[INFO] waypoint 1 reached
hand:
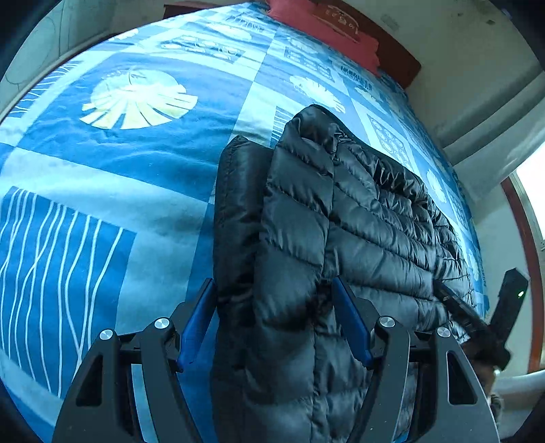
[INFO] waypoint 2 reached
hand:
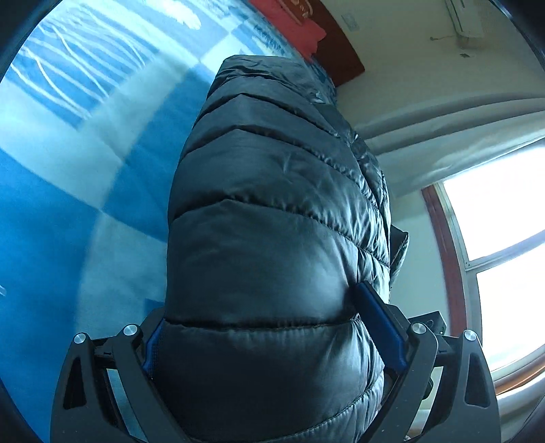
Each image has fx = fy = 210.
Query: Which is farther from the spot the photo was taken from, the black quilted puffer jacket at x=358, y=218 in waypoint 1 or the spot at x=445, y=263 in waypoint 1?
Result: the spot at x=445, y=263 in waypoint 1
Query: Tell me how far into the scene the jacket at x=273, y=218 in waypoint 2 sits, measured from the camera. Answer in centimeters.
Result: 8.4 cm
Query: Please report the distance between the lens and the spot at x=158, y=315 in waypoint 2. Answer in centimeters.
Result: 7.7 cm
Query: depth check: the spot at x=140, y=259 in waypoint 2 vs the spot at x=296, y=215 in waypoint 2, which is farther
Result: the spot at x=140, y=259 in waypoint 2
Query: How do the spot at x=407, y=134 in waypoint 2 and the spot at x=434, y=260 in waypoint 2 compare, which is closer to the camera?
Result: the spot at x=434, y=260 in waypoint 2
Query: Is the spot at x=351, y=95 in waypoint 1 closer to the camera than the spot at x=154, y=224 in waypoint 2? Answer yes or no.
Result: no
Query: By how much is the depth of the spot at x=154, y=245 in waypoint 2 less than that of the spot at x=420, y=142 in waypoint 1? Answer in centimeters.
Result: 54.5 cm
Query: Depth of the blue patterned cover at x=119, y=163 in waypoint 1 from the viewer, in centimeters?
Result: 12.0 cm
